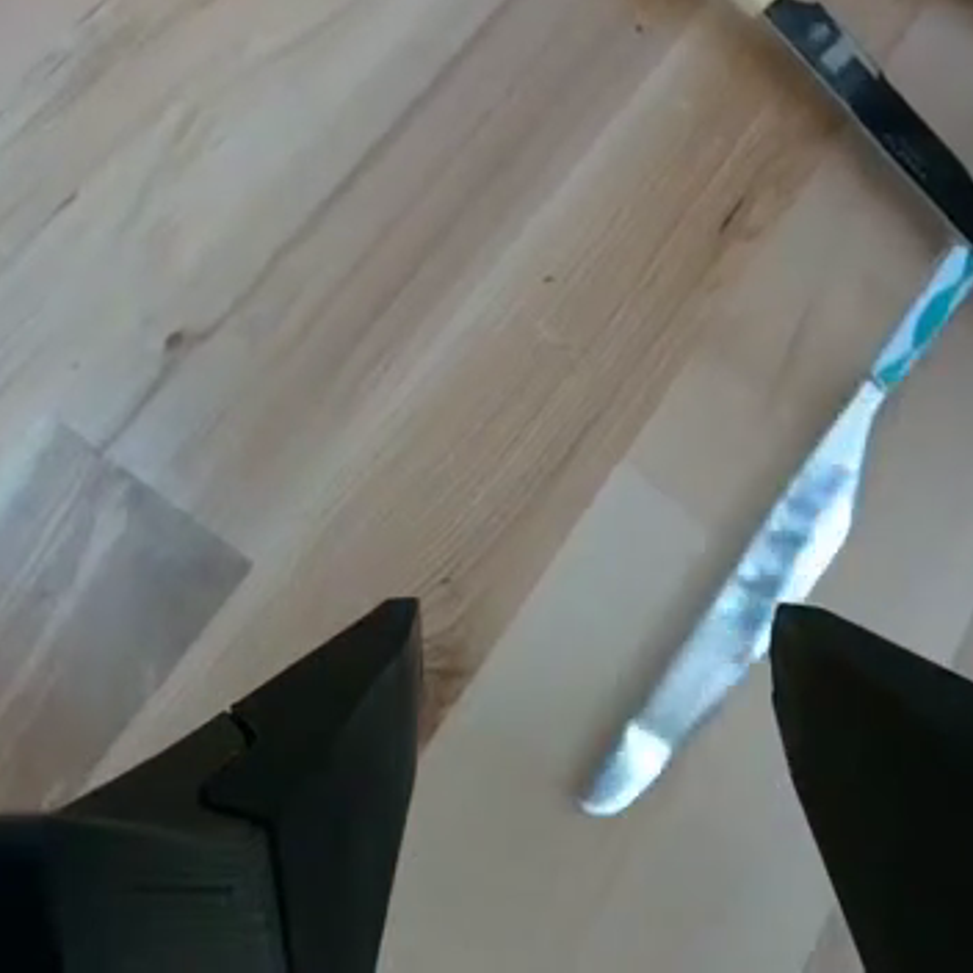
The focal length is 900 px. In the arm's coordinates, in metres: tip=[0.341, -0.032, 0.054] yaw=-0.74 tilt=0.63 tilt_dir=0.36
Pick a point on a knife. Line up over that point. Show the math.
Knife: at (803, 532)
Where the gripper would land: (470, 650)
Error right in the picture: about 0.072 m
Error up in the picture: about 0.025 m
Picture right, in the arm's axes = (cos(yaw), sin(yaw)) = (cos(-0.74), sin(-0.74)) = (0.738, -0.674)
Picture up, in the arm's axes = (-sin(yaw), cos(yaw)) = (0.674, 0.738)
Move = error right * picture right + error up * picture up = 0.072 * (0.738, -0.674) + 0.025 * (0.674, 0.738) = (0.070, -0.030) m
Target = tip + move = (0.341, -0.032) + (0.070, -0.030) = (0.411, -0.062) m
Length of the move = sqrt(0.070^2 + (-0.030)^2) = 0.076 m
Lined up to begin with (within 0.02 m)? 0.076 >= 0.02, so no
